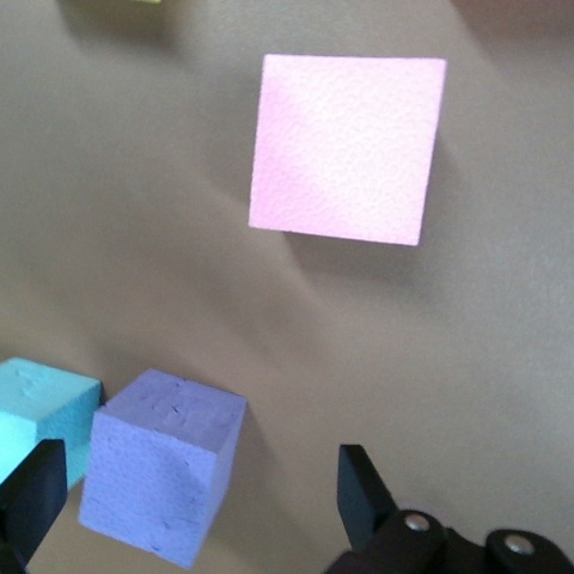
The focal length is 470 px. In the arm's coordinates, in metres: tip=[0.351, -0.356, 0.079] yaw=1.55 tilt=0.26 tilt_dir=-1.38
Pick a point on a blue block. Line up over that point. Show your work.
Blue block: pixel (163, 441)
Spot straight below the gripper: (254, 385)
Gap right in the image ~ -0.028 m
Gap up in the image ~ -0.006 m
Image right, in the arm's axes = (cos(yaw), sin(yaw)) = (cos(1.55), sin(1.55)) = (0.021, 1.000)
Image up, in the arm's axes = (-sin(yaw), cos(yaw)) = (-1.000, 0.021)
Move = gap right * image right + gap up * image up = -0.028 * (0.021, 1.000) + (-0.006) * (-1.000, 0.021) = (0.005, -0.028) m
New position = tip + move = (0.351, -0.356) + (0.005, -0.028) = (0.356, -0.384) m
Length of the move = sqrt(0.005**2 + (-0.028)**2) = 0.028 m
Lined up before moving (within 0.02 m)? 0.028 >= 0.02, so no
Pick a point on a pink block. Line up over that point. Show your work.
Pink block: pixel (346, 124)
Spot straight below the gripper: (254, 385)
Gap right in the image ~ 0.047 m
Gap up in the image ~ 0.118 m
Image right, in the arm's axes = (cos(yaw), sin(yaw)) = (cos(1.55), sin(1.55)) = (0.021, 1.000)
Image up, in the arm's axes = (-sin(yaw), cos(yaw)) = (-1.000, 0.021)
Move = gap right * image right + gap up * image up = 0.047 * (0.021, 1.000) + 0.118 * (-1.000, 0.021) = (-0.117, 0.049) m
New position = tip + move = (0.351, -0.356) + (-0.117, 0.049) = (0.234, -0.307) m
Length of the move = sqrt((-0.117)**2 + 0.049**2) = 0.127 m
Lined up before moving (within 0.02 m)? 0.127 >= 0.02, so no
